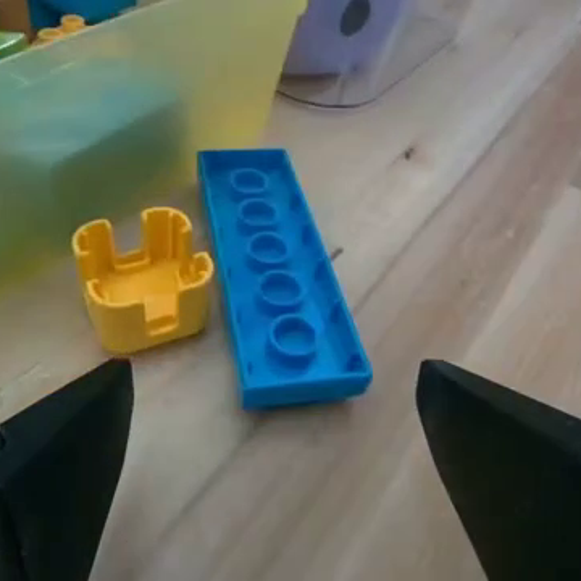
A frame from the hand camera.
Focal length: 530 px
If the two vertical halves of the frame changed places, would the part of the yellow bin at (x=5, y=178) be found to the right of the centre line?
1) yes 2) no
-> 1
Does nudging the long blue block at (x=283, y=302) on its right side, as the camera sees it, move it farther or closer, relative to the small yellow block at (x=141, y=281)?
1) farther 2) closer
-> 2
To keep a napkin apart from the small yellow block at (x=141, y=281), which side of the photo, left or right, should it be placed on?
1) left 2) right
-> 2
Which side should I shove the yellow bin at (x=5, y=178) from, left or right, so it slides out of the frame across the more distant side edge?
1) right 2) left
-> 2
